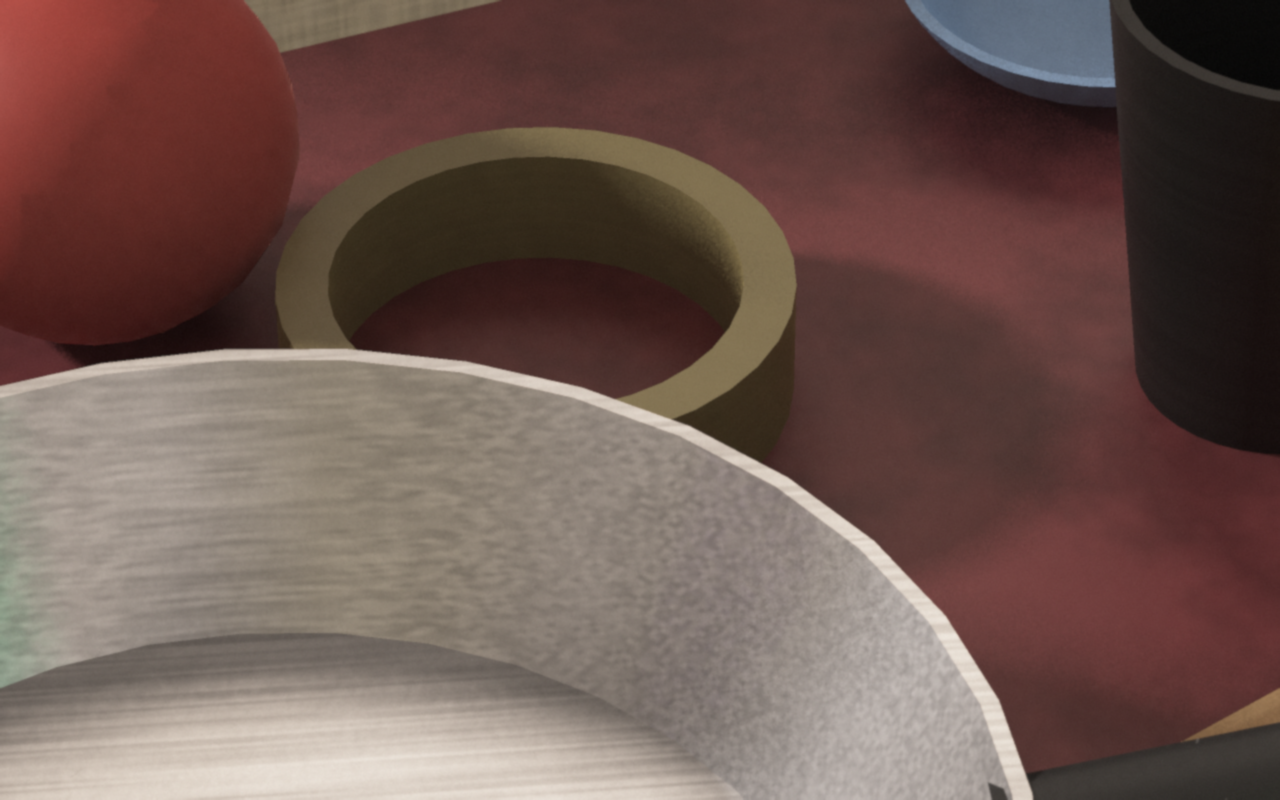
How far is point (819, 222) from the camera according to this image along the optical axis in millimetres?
844

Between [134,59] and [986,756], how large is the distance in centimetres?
21.2

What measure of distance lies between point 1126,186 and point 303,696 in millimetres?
174

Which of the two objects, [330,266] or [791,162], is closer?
[330,266]

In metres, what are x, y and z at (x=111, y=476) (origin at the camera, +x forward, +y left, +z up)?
(0.738, 0.090, -0.013)

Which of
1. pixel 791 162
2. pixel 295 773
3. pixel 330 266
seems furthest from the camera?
pixel 791 162

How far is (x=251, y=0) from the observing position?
1108mm

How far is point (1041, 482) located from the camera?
78.3cm

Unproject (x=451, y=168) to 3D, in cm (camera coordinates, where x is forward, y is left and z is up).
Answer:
(81.7, 3.6, 4.4)

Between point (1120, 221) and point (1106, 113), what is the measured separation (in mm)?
36

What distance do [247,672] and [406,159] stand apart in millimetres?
125

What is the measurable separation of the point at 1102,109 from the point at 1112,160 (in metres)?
0.017

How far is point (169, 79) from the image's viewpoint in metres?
0.773

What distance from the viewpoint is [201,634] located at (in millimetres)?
744

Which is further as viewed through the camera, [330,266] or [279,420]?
[330,266]

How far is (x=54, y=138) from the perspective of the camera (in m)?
0.766

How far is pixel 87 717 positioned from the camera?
2.392ft

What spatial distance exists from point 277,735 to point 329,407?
2.25 inches

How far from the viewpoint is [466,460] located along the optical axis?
737mm

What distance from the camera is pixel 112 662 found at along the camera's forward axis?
0.740 m

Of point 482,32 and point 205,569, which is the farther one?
point 482,32

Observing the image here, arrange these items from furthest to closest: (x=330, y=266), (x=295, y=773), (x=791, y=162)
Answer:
(x=791, y=162), (x=330, y=266), (x=295, y=773)

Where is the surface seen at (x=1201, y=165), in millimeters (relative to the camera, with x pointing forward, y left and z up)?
(746, -97, 40)
